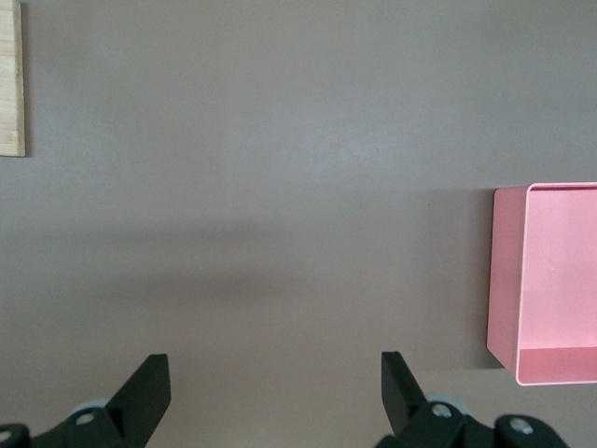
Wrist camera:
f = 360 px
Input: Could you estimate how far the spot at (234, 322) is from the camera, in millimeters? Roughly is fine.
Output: ~643mm.
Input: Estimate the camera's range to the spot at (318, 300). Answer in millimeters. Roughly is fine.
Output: ~645mm.
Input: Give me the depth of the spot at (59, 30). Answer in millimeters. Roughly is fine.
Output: ~575mm.
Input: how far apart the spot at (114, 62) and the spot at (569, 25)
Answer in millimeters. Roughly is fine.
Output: ~762mm.
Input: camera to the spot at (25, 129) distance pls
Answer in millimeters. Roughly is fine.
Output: ~588mm.
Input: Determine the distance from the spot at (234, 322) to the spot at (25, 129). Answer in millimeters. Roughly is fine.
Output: ~474mm.
